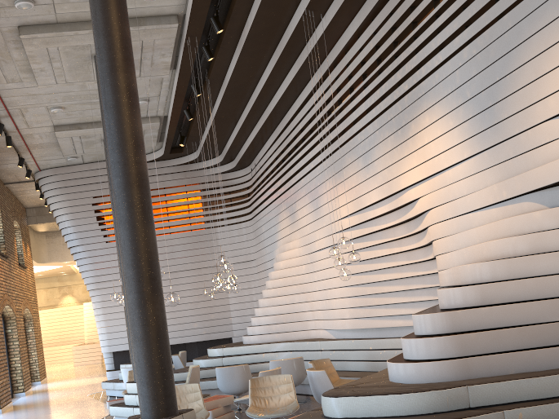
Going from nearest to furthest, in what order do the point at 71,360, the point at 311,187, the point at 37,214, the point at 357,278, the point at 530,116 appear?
the point at 530,116
the point at 357,278
the point at 311,187
the point at 37,214
the point at 71,360

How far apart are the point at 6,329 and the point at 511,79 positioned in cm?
1634

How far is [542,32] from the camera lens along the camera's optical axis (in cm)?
619

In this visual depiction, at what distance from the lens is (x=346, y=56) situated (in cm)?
1102

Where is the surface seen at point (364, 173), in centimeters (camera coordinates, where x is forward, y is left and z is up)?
(1046, -119, 50)

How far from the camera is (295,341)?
13.5m

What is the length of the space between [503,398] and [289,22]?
7.26 m

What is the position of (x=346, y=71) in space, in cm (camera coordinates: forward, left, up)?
(1105, -97, 202)

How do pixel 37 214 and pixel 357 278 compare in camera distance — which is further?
pixel 37 214

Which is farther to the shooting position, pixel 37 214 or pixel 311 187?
pixel 37 214

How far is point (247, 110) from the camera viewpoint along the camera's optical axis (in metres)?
14.9

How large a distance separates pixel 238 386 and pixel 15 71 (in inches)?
256

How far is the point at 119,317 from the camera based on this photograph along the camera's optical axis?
768 inches

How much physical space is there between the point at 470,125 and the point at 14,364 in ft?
51.4

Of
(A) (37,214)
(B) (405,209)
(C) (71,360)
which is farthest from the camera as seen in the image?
(C) (71,360)

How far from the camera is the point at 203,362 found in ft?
46.8

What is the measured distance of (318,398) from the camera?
9.13 meters

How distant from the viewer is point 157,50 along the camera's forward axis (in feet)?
39.1

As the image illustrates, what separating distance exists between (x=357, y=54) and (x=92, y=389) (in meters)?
12.2

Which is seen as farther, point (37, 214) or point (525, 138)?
point (37, 214)

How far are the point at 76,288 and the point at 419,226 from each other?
3291 cm

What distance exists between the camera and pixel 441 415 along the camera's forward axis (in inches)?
201

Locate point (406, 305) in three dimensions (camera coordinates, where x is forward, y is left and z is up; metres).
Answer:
(10.71, -1.87, -1.42)
